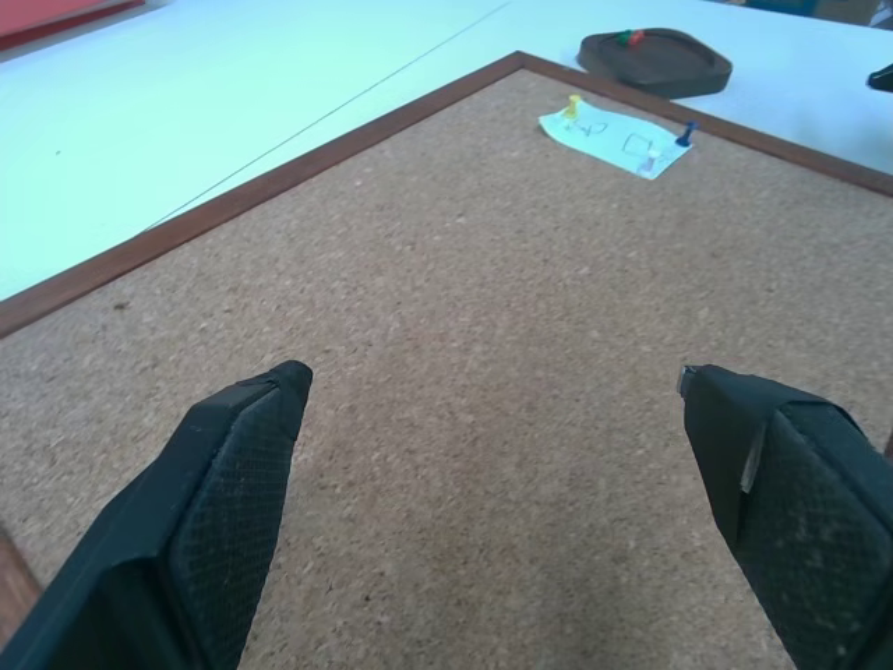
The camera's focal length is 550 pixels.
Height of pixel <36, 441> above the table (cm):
0.0
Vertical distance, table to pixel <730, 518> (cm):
7.4
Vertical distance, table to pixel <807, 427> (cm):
9.6
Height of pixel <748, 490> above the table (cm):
8.2
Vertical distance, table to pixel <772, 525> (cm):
8.4
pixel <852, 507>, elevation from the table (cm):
9.8
